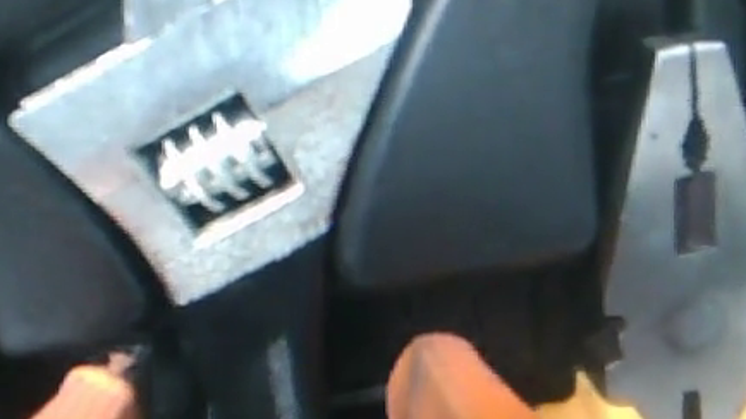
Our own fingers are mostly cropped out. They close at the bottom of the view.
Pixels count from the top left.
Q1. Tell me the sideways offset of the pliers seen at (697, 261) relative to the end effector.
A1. Looks like 5.9cm right.

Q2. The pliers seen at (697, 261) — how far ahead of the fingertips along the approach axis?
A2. Estimated 0.9cm.

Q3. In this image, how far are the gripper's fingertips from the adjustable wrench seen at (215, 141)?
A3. About 3.9cm.

